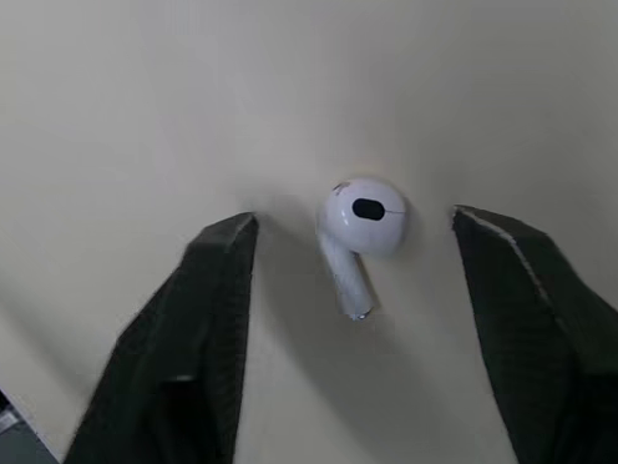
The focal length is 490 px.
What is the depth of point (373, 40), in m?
0.096
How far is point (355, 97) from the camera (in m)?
0.098
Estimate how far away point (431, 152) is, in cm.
9.8
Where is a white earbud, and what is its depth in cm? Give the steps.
Position in the image: (363, 215)
Endpoints: (336, 284), (380, 181)
Size in the image = sqrt((380 - 336)^2 + (284 - 181)^2) = 112 px
Physical size: about 2.4 cm
Distance from the camera = focal length * physical size / size in the image = 490 * 2.4 / 112 = 10.5 cm
